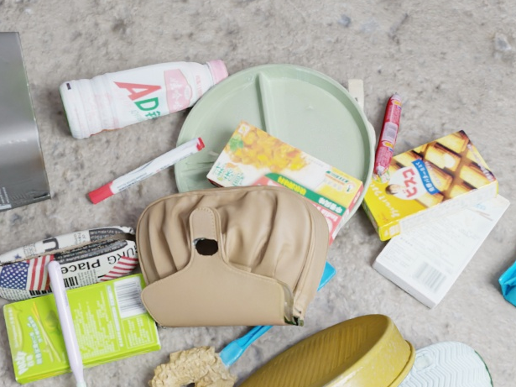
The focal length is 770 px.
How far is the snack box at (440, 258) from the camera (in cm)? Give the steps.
Edge pixels: (501, 195), (423, 304)
Physical span ≈ 15.3 cm
Apparent span = √((501 − 423)² + (304 − 195)²) = 134 px
Distance from the camera = focal length × physical span / apparent span = 770 × 15.3 / 134 = 87.9 cm
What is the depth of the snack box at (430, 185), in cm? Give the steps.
Edge pixels: (364, 210), (484, 160)
Physical span ≈ 14.7 cm
Apparent span = √((484 − 364)² + (210 − 160)²) = 130 px
Distance from the camera = focal length × physical span / apparent span = 770 × 14.7 / 130 = 87.1 cm
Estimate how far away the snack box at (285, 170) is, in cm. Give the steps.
Edge pixels: (222, 149), (349, 213)
Physical span ≈ 15.6 cm
Apparent span = √((349 − 222)² + (213 − 149)²) = 142 px
Distance from the camera = focal length × physical span / apparent span = 770 × 15.6 / 142 = 84.6 cm
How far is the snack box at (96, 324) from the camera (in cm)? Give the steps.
Edge pixels: (10, 353), (152, 318)
Physical span ≈ 15.8 cm
Apparent span = √((152 − 10)² + (353 − 318)²) = 146 px
Distance from the camera = focal length × physical span / apparent span = 770 × 15.8 / 146 = 83.3 cm
